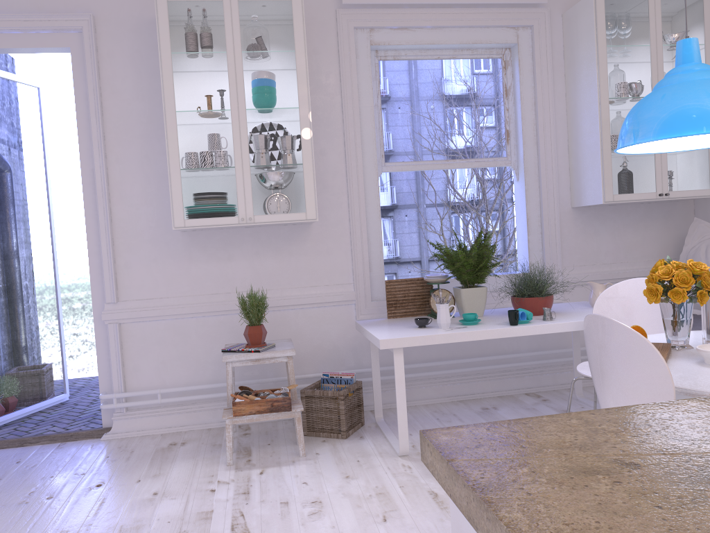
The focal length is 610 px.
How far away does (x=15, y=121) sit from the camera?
438 centimetres

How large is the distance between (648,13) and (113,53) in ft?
10.9

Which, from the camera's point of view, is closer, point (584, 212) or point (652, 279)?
point (652, 279)

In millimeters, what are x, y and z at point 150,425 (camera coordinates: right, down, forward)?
(-1273, 984, 3820)

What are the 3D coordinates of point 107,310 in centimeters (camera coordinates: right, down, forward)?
(-151, 27, 376)

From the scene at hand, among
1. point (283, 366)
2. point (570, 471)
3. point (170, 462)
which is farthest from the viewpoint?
point (283, 366)

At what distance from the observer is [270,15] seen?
348cm

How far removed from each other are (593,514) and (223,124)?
320 cm

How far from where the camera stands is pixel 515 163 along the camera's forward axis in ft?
14.1

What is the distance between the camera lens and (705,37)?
3927 mm

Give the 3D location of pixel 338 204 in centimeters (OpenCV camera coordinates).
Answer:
(-11, -40, 398)

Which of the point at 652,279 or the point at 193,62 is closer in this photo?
the point at 652,279

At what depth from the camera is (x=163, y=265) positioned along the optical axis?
3.82 metres

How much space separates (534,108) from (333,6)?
1508mm

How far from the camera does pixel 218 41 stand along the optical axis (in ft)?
11.3

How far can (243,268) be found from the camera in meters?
3.90

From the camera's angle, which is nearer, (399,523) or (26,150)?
(399,523)

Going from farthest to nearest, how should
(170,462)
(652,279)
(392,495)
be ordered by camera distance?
(170,462) → (392,495) → (652,279)

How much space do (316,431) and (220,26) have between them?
2354 mm

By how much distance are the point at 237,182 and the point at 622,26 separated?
2570 mm

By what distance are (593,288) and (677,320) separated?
1378 mm

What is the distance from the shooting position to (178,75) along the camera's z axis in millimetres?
3412

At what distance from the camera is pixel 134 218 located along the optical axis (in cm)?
378
